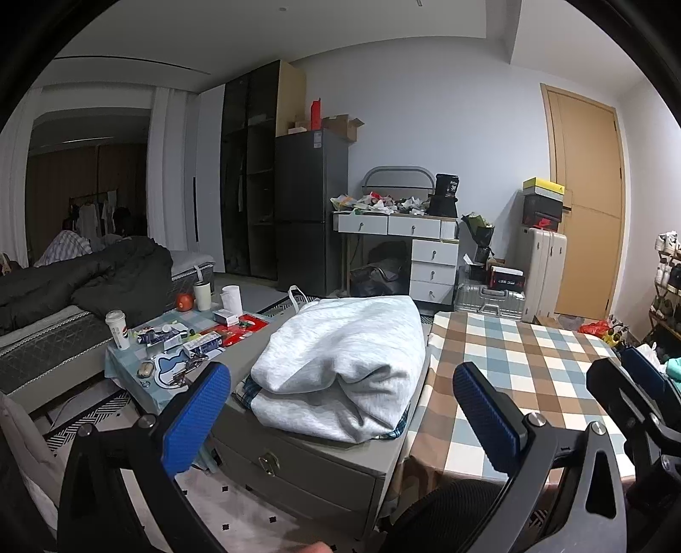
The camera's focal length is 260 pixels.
Depth of the spot at pixel (459, 120) from the viewer in m? Round it. -> 1.7 meters
Depth order question: does the spot at pixel (187, 171) come after the spot at pixel (271, 86) going away from the camera? -> Yes
What's the camera's distance to the spot at pixel (295, 228) in m? Round it. -> 2.0 meters
